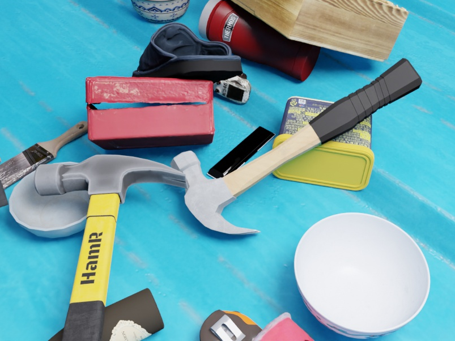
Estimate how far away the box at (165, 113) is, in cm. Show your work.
Opposite edges: (87, 112), (213, 113)
True span ≈ 16.7 cm
Apparent span = √((213 − 87)² + (113 − 112)²) = 126 px
Focal length ≈ 520 px
Distance = focal length × true span / apparent span = 520 × 16.7 / 126 = 68.9 cm
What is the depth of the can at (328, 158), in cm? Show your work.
Opposite edges: (273, 143), (371, 143)
True span ≈ 13.9 cm
Apparent span = 371 − 273 = 98 px
Distance = focal length × true span / apparent span = 520 × 13.9 / 98 = 73.8 cm
